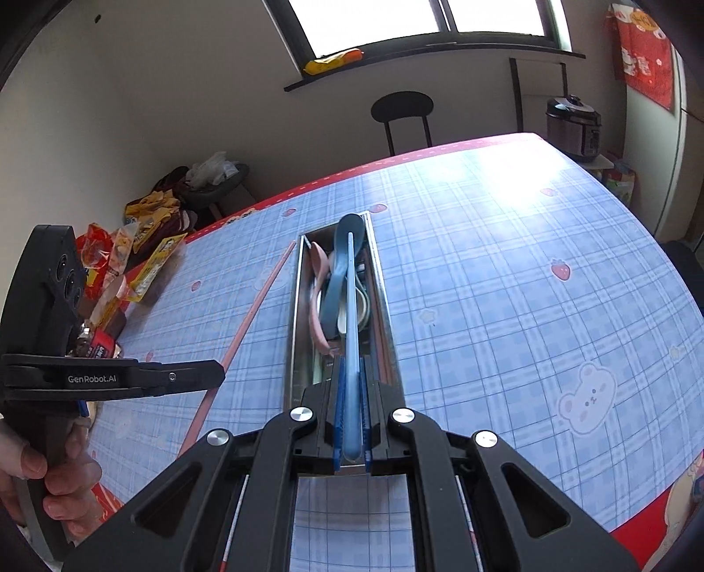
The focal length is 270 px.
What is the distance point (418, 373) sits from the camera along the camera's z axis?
0.739 feet

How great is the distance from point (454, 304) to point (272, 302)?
0.23 metres

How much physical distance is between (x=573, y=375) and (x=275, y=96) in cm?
129.8

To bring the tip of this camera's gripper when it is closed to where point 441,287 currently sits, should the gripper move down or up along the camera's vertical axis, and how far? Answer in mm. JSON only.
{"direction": "up", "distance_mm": 42}

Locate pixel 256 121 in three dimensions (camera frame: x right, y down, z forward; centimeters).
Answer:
(-42.6, -77.7, 99.4)

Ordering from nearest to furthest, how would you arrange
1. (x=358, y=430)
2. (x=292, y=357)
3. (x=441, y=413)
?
(x=358, y=430) < (x=441, y=413) < (x=292, y=357)

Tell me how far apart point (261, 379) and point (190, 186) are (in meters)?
1.04

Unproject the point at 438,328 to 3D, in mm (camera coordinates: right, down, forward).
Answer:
(83, 33, 245)

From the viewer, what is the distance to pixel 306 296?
29.7cm

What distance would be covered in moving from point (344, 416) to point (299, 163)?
50.50 inches

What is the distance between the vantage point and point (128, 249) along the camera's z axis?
74.5 cm

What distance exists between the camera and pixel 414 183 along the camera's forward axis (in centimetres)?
41.5

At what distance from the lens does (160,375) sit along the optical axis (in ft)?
0.39

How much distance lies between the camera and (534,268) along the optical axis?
0.24 meters

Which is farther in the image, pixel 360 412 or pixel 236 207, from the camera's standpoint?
pixel 236 207

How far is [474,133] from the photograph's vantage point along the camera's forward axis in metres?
1.04

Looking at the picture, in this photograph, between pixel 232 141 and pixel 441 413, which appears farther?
pixel 232 141

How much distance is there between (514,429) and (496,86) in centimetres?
138.0

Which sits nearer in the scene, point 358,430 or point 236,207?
point 358,430

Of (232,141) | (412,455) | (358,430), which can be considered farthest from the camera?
(232,141)

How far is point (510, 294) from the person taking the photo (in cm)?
23.8

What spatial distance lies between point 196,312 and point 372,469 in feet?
1.38

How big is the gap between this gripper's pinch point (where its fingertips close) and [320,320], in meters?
0.15

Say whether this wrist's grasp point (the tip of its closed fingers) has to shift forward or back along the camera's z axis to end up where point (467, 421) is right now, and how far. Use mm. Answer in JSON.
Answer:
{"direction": "forward", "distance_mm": 54}

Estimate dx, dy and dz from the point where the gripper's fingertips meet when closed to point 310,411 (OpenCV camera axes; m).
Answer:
(-0.014, 0.002, -0.048)

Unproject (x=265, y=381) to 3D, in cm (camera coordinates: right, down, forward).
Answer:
(-9.2, 9.6, 27.2)

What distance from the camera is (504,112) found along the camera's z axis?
3.081ft
